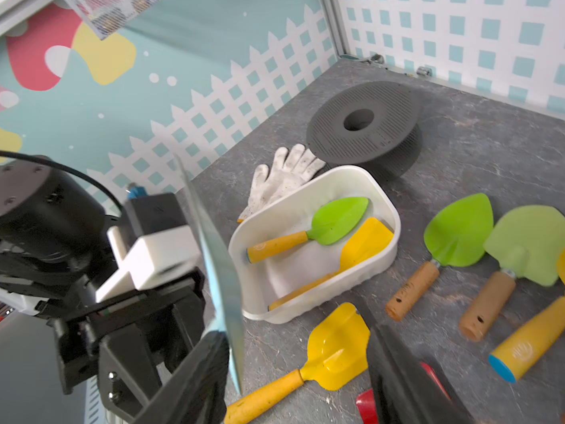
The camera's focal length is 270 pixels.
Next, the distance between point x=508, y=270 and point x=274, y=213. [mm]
318mm
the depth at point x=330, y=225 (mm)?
440mm
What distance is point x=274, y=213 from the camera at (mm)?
452mm
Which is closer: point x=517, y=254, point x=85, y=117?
point x=517, y=254
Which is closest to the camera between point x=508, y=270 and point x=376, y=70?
point x=508, y=270
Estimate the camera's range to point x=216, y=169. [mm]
705mm
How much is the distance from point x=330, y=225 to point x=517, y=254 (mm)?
242mm
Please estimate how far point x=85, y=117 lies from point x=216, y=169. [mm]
290mm
